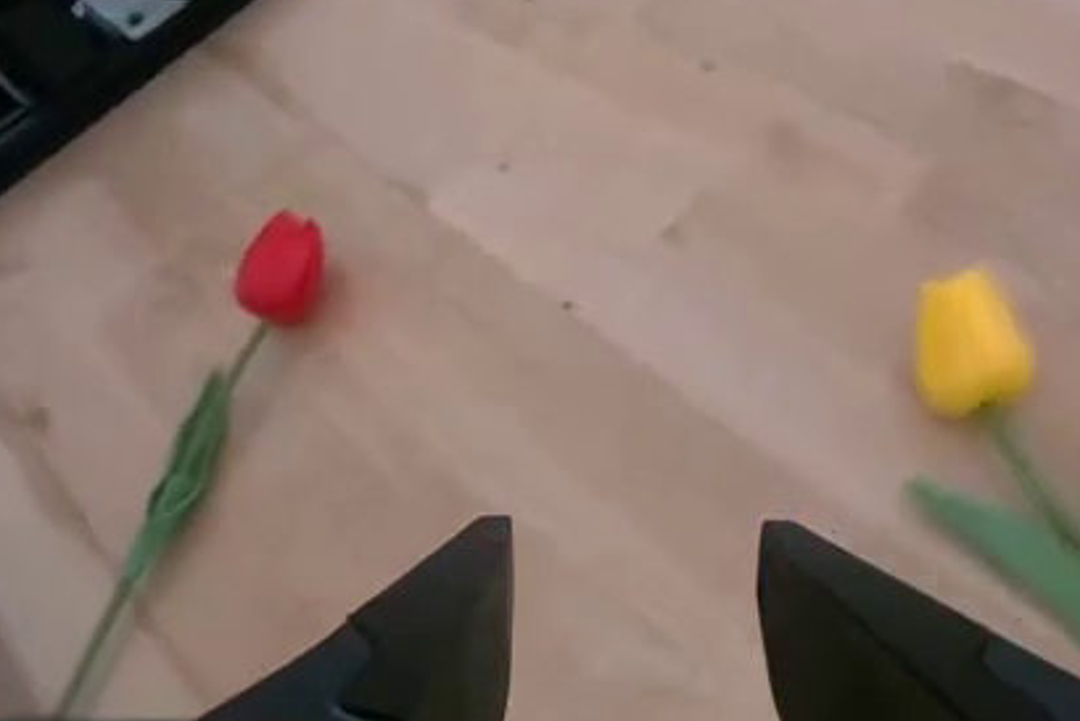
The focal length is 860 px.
est. distance the red tulip at x=278, y=265 to the yellow tulip at x=970, y=339:
255 mm.
estimated width of the red tulip at x=278, y=265:
34 mm.
